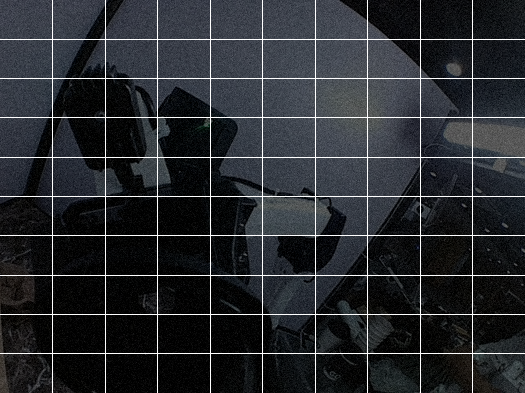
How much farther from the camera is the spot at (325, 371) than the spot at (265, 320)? 65.2 centimetres
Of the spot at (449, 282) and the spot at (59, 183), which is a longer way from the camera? The spot at (449, 282)
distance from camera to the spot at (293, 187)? 74.8 centimetres
